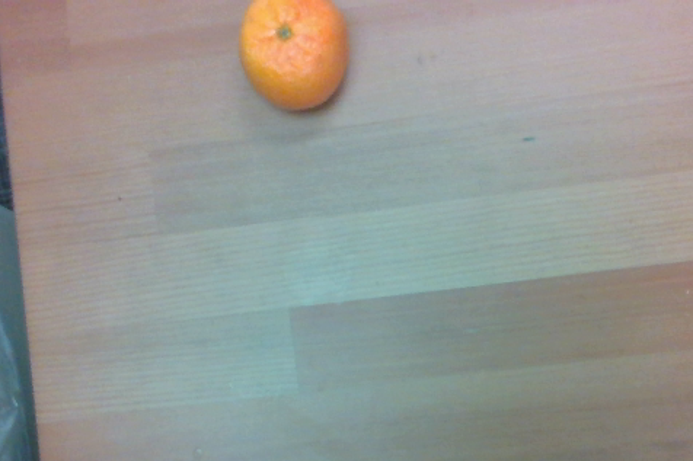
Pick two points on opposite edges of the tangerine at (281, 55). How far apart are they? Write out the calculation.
True size: about 5.1 cm
Edges: (240, 55), (347, 55)
Size in pixels = 347 - 240 = 107 px
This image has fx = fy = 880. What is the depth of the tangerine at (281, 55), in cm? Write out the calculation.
Depth = focal length * true size / size in pixels = 880 * 5.1 / 107 = 41.9 cm
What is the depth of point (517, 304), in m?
0.446
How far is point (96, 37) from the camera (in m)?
0.455
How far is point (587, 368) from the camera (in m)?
0.445
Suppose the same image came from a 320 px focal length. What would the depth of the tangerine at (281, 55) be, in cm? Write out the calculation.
Depth = focal length * true size / size in pixels = 320 * 5.1 / 107 = 15.3 cm
